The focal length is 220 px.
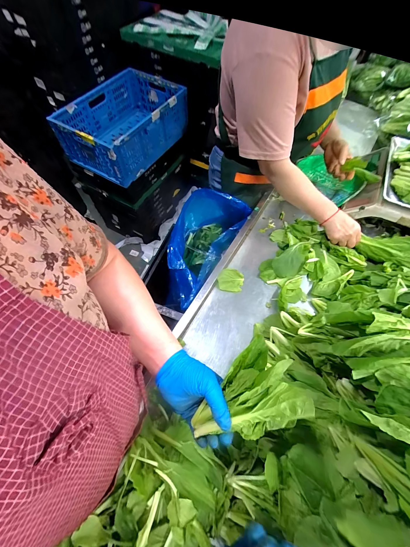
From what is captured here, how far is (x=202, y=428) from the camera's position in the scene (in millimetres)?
324

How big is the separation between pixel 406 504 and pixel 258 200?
73.4 centimetres

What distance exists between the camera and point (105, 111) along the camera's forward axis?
1253mm

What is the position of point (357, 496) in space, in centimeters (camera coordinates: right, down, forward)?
(20.7, 30.3, 30.3)

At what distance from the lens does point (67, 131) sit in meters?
1.01

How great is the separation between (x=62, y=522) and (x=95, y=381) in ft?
0.52

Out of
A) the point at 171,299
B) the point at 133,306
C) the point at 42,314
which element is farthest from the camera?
the point at 171,299

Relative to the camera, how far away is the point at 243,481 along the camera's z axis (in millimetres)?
386

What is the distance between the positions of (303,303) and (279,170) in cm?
35.7

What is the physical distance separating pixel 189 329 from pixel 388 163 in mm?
798

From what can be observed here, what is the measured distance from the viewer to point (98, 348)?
0.24 meters

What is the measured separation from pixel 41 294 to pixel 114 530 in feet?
1.41

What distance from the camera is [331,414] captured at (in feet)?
1.26

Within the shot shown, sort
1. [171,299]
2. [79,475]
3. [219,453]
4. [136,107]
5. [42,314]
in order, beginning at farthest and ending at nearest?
1. [136,107]
2. [171,299]
3. [219,453]
4. [79,475]
5. [42,314]

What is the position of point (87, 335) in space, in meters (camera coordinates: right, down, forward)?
(-0.121, 0.063, 0.230)

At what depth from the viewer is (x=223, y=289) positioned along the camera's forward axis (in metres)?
0.61

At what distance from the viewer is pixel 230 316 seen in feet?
1.91

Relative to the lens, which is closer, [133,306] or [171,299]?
[133,306]

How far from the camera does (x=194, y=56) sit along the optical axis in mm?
1075

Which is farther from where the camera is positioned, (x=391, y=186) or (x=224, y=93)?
(x=391, y=186)

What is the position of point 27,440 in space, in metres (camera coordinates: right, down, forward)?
(-0.148, 0.139, 0.186)

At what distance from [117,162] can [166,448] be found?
3.538 ft
